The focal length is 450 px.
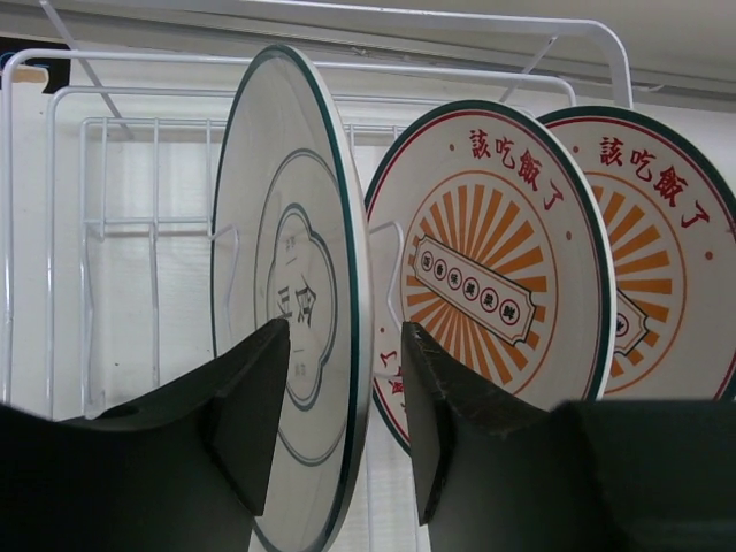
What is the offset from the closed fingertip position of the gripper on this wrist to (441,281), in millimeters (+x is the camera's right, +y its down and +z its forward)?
(48, -16, 87)

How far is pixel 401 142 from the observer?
0.798 ft

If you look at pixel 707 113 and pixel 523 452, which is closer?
pixel 523 452

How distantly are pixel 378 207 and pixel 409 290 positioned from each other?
5.5 centimetres

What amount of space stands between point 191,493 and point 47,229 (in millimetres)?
233

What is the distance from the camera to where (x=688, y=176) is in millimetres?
173

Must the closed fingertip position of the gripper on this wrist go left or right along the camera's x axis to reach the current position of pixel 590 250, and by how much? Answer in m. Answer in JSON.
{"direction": "right", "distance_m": 0.082}

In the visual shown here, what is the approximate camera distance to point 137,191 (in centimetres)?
29.0

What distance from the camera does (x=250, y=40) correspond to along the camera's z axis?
31.3 centimetres

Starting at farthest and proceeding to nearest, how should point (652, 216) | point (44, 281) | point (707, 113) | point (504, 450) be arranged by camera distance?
point (707, 113) → point (44, 281) → point (652, 216) → point (504, 450)

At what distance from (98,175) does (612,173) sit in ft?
0.968

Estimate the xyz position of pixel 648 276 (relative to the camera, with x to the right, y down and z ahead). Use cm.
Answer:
(12.5, -0.2, 19.4)

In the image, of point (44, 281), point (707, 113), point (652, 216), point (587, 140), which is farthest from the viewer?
point (707, 113)

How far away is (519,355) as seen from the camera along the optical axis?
18.9cm

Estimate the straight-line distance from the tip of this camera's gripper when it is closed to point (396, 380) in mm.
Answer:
128

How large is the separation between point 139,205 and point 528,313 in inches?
9.61

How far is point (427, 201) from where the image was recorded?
244 mm

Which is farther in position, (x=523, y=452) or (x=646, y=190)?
(x=646, y=190)

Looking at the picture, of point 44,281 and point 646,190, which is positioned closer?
point 646,190

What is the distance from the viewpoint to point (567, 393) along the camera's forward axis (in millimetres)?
163

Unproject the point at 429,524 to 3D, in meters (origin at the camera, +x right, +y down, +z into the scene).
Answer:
(0.014, 0.050, 0.092)

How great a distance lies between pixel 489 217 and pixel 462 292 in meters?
0.039

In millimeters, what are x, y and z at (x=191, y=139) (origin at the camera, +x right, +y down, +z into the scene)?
(-112, -94, 299)

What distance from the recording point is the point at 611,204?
209 millimetres

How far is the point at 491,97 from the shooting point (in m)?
0.341

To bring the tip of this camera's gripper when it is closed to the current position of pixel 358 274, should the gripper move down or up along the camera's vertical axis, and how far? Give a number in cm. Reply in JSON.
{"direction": "up", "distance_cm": 1.8}

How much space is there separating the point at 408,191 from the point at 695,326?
0.146 metres
